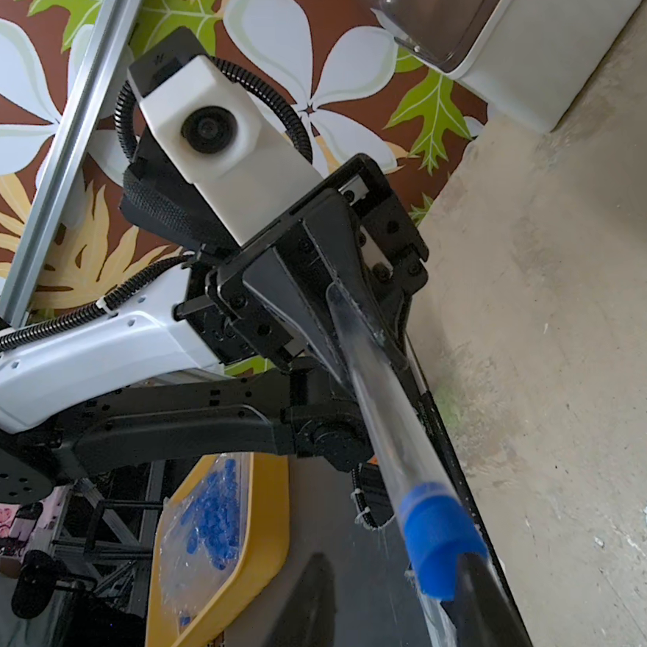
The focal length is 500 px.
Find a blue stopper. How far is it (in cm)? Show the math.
Pixel: (438, 531)
Opposite edges: (410, 557), (472, 523)
Apparent size = √((472 − 410)² + (557 − 523)²) = 71 px
Real size ≈ 1.4 cm
Distance from the camera = focal length × real size / apparent size = 500 × 1.4 / 71 = 9.9 cm
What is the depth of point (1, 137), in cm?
54.7
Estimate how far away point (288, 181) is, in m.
0.221
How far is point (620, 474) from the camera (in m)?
0.341
